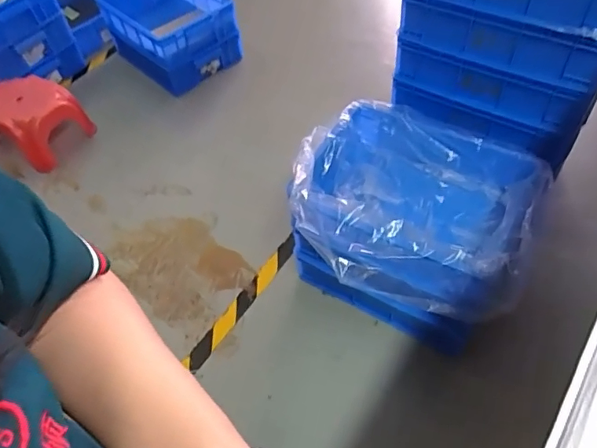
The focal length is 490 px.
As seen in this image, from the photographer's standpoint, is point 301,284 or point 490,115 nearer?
point 490,115

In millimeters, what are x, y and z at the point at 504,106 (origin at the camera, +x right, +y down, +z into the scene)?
(411, -234, 985)

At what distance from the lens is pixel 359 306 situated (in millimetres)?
1117

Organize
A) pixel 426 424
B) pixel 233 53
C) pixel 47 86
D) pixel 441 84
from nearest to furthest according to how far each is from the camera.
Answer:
1. pixel 426 424
2. pixel 441 84
3. pixel 47 86
4. pixel 233 53

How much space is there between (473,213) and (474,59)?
30.0cm

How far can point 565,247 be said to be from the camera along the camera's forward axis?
3.474 feet

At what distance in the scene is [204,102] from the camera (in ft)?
5.932

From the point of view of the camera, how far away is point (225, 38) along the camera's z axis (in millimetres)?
1668

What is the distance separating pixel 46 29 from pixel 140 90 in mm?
356

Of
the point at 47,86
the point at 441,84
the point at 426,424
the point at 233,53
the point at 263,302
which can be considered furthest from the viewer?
the point at 233,53

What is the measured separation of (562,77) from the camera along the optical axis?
2.848ft

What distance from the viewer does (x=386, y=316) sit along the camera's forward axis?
1094 millimetres

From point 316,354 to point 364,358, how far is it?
10.5cm

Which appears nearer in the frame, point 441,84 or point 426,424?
point 426,424

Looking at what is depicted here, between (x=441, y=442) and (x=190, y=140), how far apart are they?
4.468 ft

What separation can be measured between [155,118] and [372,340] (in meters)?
1.236

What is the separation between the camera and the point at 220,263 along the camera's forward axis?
1.198m

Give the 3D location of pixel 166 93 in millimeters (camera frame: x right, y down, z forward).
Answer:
(-494, -488, 1857)

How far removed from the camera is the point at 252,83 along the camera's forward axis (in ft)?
5.787

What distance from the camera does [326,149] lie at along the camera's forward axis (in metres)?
1.006

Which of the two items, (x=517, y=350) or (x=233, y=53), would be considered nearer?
(x=517, y=350)

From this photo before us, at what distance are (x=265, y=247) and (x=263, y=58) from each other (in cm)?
69.0

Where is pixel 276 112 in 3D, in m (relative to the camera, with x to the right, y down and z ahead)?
(-0.078, -0.404, 1.785)
